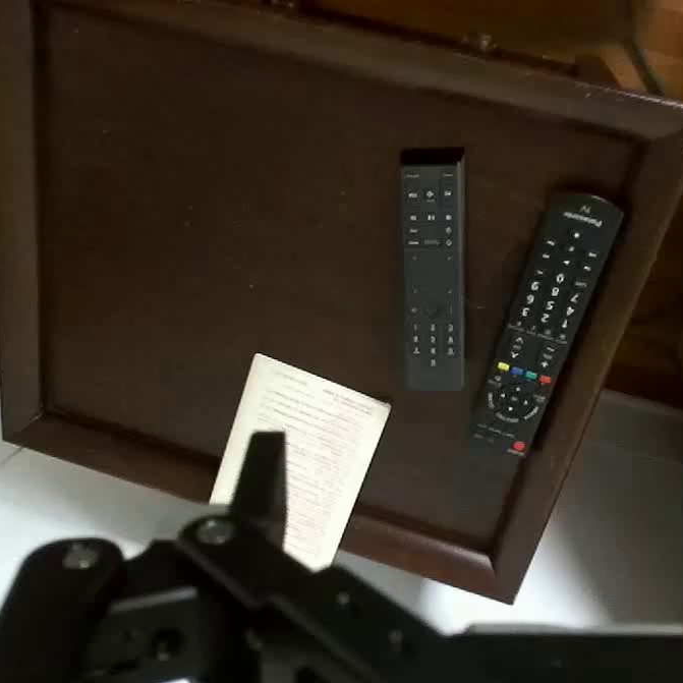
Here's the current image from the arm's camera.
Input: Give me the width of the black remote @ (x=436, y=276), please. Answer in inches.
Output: About 1.7 inches
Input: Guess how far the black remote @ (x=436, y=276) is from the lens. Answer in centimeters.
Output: About 54.6 centimeters
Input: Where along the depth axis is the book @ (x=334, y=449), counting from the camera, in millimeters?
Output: About 643 millimeters
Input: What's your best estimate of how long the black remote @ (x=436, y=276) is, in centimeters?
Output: About 18.0 centimeters
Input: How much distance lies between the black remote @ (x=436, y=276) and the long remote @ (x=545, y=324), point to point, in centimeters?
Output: About 8.5 centimeters
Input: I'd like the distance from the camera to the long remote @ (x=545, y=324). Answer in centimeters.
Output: About 53.6 centimeters
